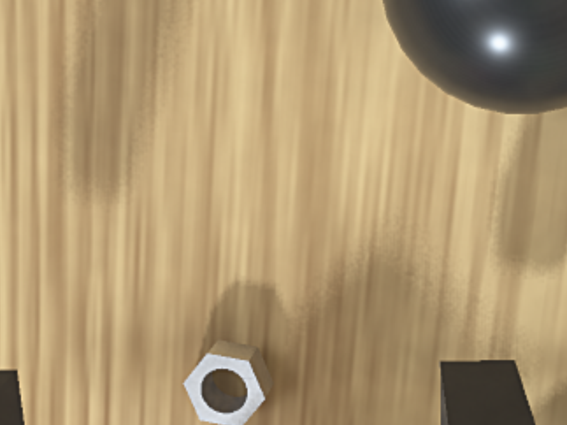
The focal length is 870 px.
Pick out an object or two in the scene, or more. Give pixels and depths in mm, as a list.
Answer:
- nut (223,403): 160 mm

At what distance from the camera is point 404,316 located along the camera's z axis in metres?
0.152

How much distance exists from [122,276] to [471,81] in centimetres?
8.0

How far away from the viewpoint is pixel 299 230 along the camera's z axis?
0.500 ft

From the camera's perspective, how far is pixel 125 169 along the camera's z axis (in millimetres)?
157

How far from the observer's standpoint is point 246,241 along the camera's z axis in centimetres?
15.5

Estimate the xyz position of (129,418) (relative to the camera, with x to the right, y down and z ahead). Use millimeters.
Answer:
(-29, 39, 168)

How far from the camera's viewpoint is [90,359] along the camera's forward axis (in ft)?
0.549

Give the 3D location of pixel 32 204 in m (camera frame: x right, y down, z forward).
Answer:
(-0.045, -0.002, 0.162)

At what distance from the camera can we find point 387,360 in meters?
0.154

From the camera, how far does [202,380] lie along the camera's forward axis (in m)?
0.156

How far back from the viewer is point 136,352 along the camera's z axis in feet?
0.541
